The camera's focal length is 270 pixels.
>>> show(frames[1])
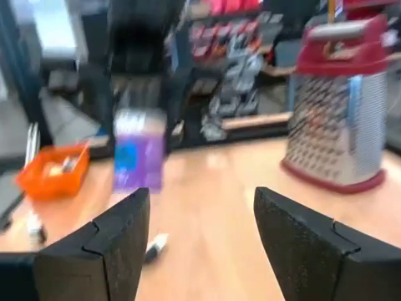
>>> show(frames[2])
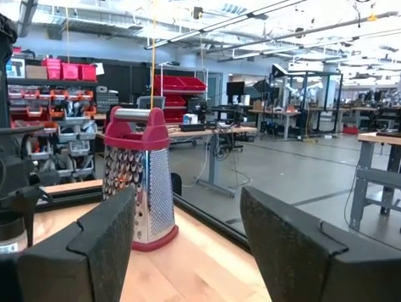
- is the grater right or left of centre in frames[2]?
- Left
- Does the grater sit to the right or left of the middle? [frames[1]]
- Right
